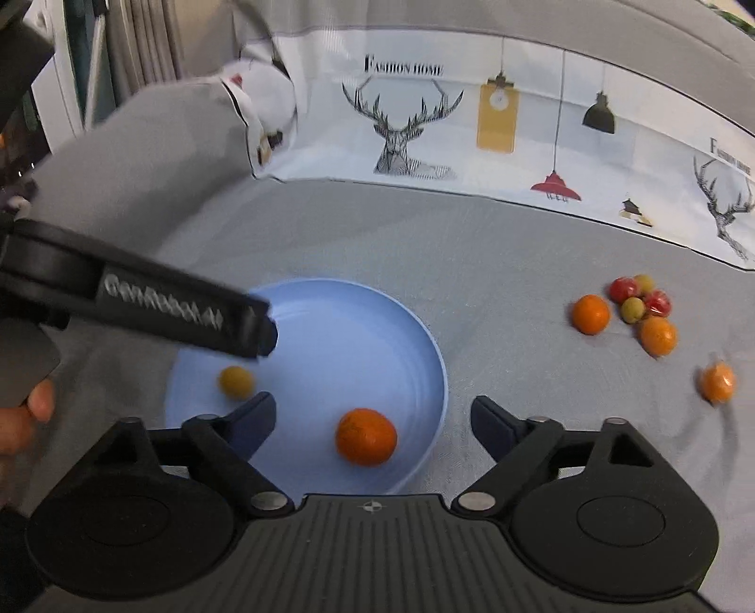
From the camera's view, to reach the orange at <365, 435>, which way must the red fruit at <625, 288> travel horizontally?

Left.

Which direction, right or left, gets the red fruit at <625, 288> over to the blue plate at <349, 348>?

Left.

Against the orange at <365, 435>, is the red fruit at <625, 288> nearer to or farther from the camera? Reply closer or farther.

Farther.

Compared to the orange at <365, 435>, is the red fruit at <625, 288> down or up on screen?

Up.

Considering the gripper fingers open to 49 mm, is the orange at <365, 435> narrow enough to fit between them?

Yes.

